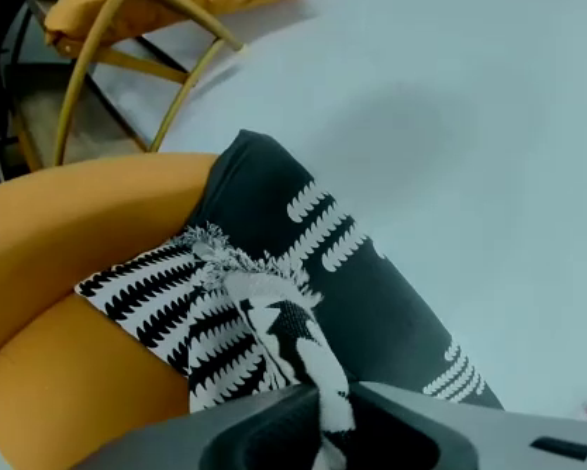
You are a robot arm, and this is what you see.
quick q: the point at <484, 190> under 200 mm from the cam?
no
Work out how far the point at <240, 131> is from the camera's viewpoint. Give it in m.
0.494
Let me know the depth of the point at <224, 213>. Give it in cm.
48.3
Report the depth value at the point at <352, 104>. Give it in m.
0.429
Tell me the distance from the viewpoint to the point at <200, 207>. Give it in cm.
46.7
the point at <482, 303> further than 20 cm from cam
yes
